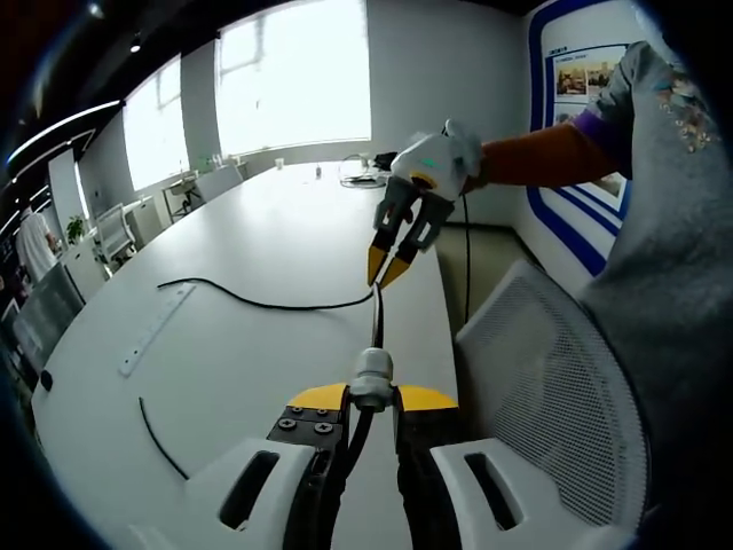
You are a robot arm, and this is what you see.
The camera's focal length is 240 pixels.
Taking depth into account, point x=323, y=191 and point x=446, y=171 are 36.9 inches apart.
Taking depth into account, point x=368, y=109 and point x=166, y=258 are 83.0 inches apart.
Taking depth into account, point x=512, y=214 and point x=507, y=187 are 11.9 inches apart.
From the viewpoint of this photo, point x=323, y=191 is 41.0 inches away.
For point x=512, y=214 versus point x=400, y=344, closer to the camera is point x=400, y=344.
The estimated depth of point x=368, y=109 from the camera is 75.0 inches.
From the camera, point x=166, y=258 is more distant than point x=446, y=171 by 16.8 inches.
